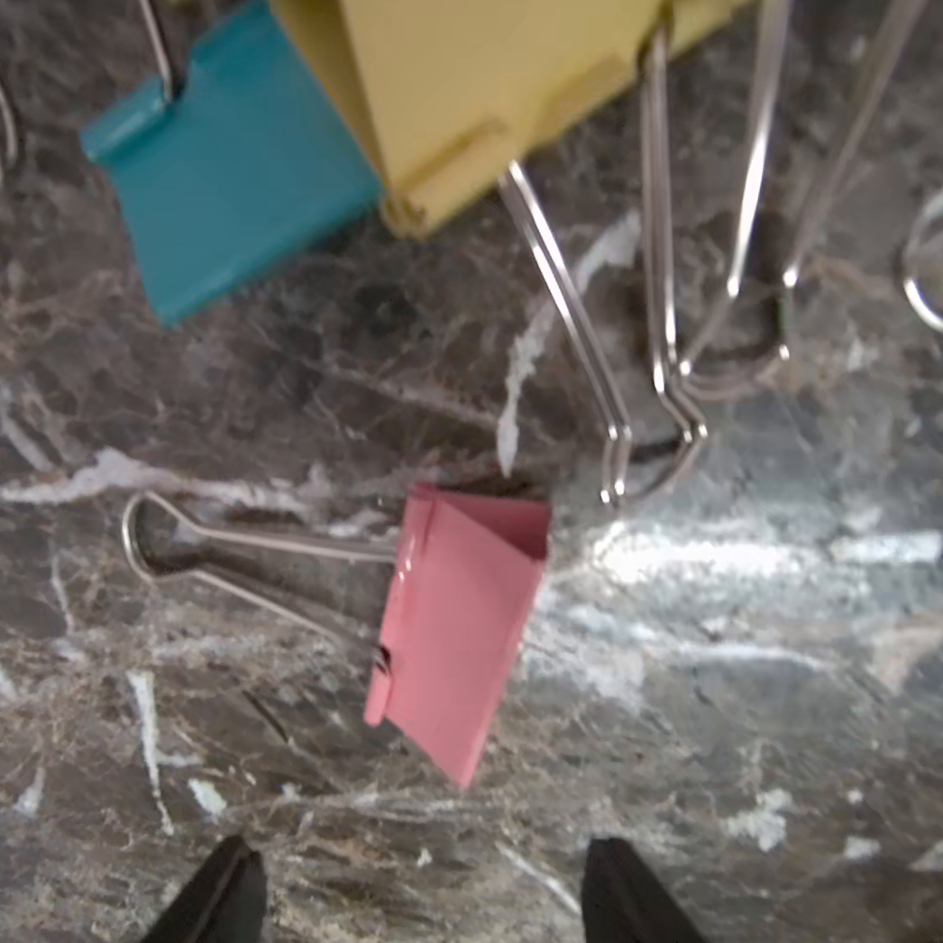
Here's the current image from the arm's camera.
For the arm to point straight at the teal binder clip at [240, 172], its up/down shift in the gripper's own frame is 9.1 centimetres up.
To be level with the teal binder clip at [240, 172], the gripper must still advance 2.4 centimetres.
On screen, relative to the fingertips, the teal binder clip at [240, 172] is higher.
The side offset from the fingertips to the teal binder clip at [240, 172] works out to 2.3 centimetres to the left.
